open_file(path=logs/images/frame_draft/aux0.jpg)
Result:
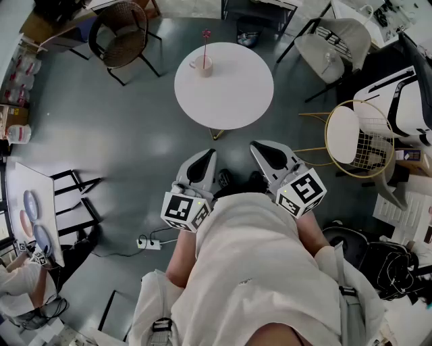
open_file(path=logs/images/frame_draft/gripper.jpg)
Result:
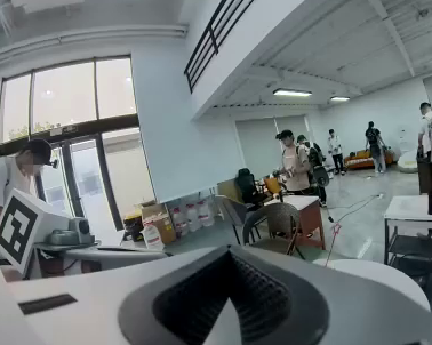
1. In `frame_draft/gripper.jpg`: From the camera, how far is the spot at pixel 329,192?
4.00 m.
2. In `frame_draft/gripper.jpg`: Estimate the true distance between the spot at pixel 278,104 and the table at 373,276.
5.60 m.
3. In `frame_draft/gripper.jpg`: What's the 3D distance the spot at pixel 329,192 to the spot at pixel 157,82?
5.28 m.
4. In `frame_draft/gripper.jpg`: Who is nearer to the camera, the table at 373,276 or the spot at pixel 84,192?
The table at 373,276.
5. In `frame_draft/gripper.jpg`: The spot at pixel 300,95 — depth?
3.46 m.
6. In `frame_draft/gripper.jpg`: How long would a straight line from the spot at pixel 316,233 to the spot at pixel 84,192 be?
4.73 m.
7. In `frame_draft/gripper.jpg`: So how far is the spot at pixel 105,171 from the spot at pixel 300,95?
4.84 m.
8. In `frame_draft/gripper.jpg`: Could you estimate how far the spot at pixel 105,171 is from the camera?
3.68 m.
